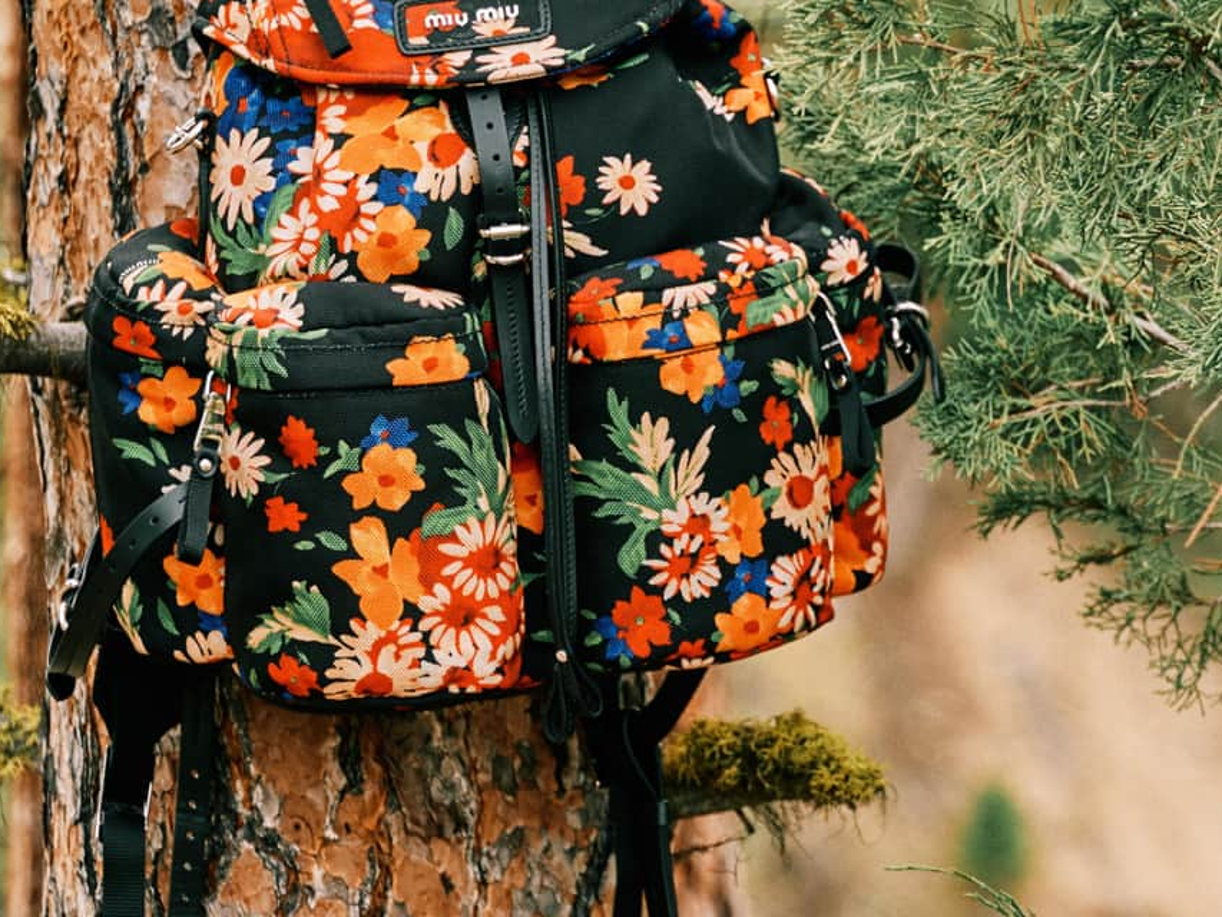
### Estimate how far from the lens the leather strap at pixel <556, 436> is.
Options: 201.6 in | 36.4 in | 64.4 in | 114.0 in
36.4 in

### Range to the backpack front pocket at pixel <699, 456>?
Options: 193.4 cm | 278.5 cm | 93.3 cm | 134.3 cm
93.3 cm

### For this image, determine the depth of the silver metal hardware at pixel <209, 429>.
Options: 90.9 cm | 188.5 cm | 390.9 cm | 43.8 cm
90.9 cm

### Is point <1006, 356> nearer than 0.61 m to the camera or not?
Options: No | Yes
No

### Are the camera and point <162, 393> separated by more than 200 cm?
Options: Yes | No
No

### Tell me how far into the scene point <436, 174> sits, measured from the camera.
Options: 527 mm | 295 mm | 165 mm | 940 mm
940 mm

